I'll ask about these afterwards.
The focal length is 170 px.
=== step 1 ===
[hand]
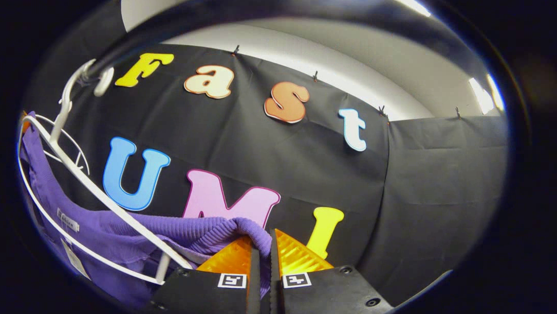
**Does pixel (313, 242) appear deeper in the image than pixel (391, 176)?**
no

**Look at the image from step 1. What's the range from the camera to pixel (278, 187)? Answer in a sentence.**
In camera coordinates, pixel (278, 187) has a depth of 563 mm.

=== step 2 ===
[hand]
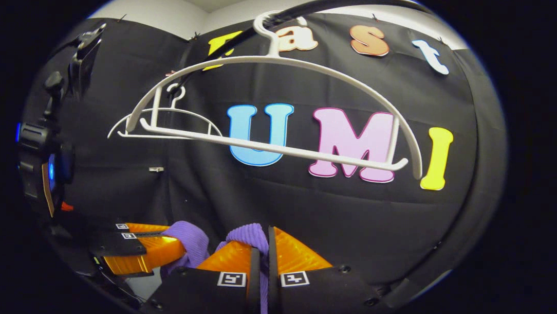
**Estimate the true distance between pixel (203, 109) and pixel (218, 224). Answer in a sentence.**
The real-world distance between pixel (203, 109) and pixel (218, 224) is approximately 724 mm.

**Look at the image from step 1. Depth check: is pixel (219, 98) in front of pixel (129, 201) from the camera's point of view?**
no

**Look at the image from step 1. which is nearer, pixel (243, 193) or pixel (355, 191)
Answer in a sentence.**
From the camera's viewpoint, the closer of pixel (243, 193) and pixel (355, 191) is pixel (243, 193).

